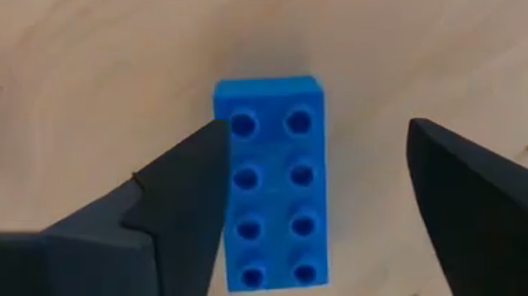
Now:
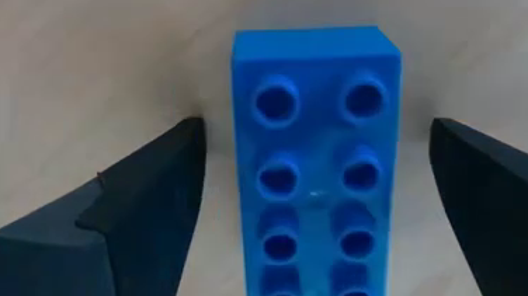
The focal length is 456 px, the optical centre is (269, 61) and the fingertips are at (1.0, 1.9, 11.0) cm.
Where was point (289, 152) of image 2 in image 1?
[253, 159]
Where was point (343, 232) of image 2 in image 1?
[292, 217]
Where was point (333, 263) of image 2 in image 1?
[287, 241]
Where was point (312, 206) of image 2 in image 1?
[270, 198]
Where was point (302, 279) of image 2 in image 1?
[266, 255]
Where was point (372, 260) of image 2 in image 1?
[314, 238]
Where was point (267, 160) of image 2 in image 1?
[239, 165]
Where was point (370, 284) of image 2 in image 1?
[314, 258]
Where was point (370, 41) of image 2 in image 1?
[299, 82]
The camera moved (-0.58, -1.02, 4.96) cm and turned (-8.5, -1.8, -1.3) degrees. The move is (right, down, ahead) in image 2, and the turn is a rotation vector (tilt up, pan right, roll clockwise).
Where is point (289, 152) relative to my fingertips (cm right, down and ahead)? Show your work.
Match in image 1: (253, 159)
Lens distortion: small
With the camera's turn undone = (253, 159) rotated by (8.5, 1.8, 1.3) degrees = (266, 90)
Shift in y = 90 − 152 = -62 px
Pixels from centre = 90 − 61 = 29 px
Depth = (focal length × move down − pixels from centre × move ahead) ÷ shift = (456 × (-1.02) − 29 × 4.96) ÷ (-62) = (-465.12 − 143.84) ÷ (-62) = -608.96 ÷ (-62) = 9.8 cm
Right of the camera = (x − centre x) × depth ÷ focal length = (289 − 269) × 9.8 ÷ 456 = 0.4 cm
Down from the camera = (y − centre y) × depth ÷ focal length = (152 − 61) × 9.8 ÷ 456 = 2.0 cm
From the fingertips = (right, down, depth) − fingertips = (0.4, 2.0, 9.8) − (1.0, 1.9, 11.0) = (-0.6, 0.1, -1.2) cm
Between the fingers? yes
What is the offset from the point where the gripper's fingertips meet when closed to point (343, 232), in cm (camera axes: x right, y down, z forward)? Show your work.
Match in image 1: (292, 217)
Lens distortion: small
With the camera's turn undone = (292, 217) rotated by (8.5, 1.8, 1.3) degrees = (303, 145)
Shift in y = 145 − 232 = -87 px
Pixels from centre = 145 − 61 = 84 px
Depth = (focal length × move down − pixels from centre × move ahead) ÷ shift = (456 × (-1.02) − 84 × 4.96) ÷ (-87) = (-465.12 − 416.64) ÷ (-87) = -881.76 ÷ (-87) = 10.1 cm
Right of the camera = (x − centre x) × depth ÷ focal length = (343 − 269) × 10.1 ÷ 456 = 1.6 cm
Down from the camera = (y − centre y) × depth ÷ focal length = (232 − 61) × 10.1 ÷ 456 = 3.8 cm
From the fingertips = (right, down, depth) − fingertips = (1.6, 3.8, 10.1) − (1.0, 1.9, 11.0) = (0.6, 1.9, -0.9) cm
Between the fingers? maybe
